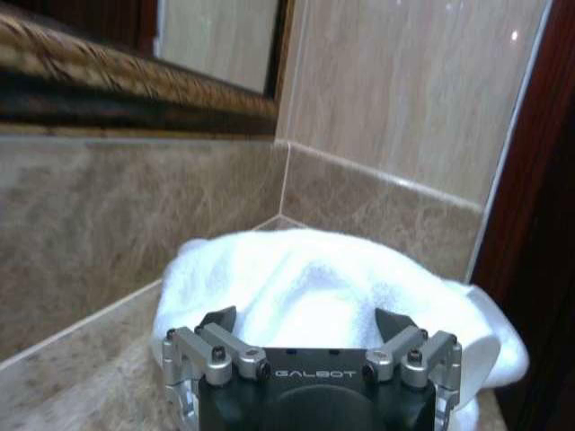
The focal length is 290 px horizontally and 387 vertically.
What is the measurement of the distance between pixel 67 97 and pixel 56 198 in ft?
0.170

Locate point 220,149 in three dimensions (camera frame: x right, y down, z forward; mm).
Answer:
(-87, -65, 351)

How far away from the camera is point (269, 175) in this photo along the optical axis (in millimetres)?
500

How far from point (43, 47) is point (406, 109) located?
49.4 cm

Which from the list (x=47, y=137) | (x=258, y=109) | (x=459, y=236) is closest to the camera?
(x=47, y=137)

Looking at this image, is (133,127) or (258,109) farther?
(258,109)

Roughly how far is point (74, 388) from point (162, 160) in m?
0.150

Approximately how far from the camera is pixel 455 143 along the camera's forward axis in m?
0.494

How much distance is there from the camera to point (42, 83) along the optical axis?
169 millimetres

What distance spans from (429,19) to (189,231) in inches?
18.25

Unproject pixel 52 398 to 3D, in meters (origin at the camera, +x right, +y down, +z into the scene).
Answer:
(-0.154, 0.085, 0.185)

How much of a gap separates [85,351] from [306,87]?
0.473m

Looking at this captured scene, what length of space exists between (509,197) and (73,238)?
0.568 meters

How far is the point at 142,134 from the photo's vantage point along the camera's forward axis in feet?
0.824

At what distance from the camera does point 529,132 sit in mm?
448

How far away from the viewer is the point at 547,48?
43.3cm

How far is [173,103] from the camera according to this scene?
0.862 ft

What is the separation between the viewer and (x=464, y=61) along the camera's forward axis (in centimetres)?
47.8

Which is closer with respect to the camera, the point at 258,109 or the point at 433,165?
the point at 258,109

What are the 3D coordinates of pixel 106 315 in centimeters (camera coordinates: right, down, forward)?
(-16.1, 6.1, 25.0)

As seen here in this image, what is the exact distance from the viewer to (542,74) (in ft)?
1.437

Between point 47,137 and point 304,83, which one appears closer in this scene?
point 47,137

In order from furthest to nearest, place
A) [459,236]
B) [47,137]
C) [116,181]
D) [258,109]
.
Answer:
[459,236] → [258,109] → [116,181] → [47,137]
